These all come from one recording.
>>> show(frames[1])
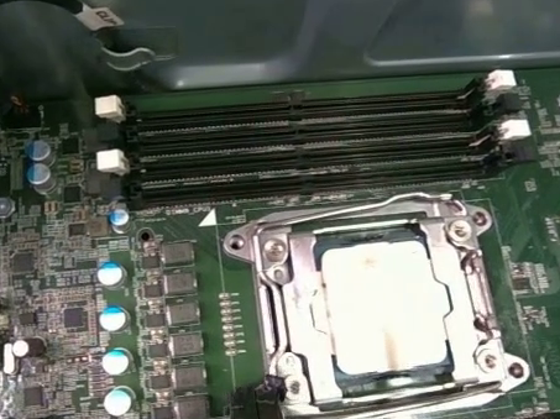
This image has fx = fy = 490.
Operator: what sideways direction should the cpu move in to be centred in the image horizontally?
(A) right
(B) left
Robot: B
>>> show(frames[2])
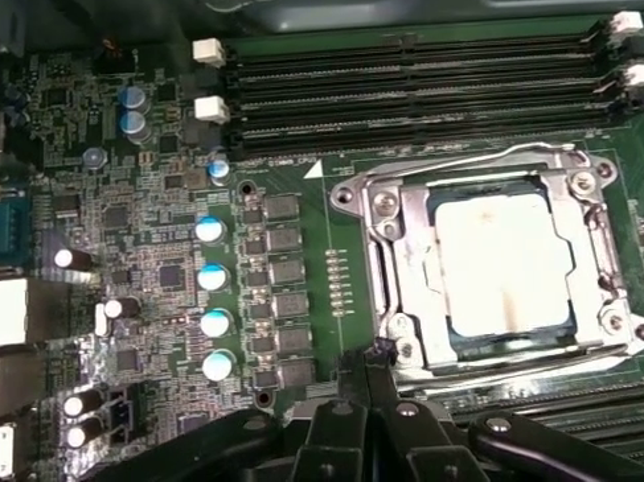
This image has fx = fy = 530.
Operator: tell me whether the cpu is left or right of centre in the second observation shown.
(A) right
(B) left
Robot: A
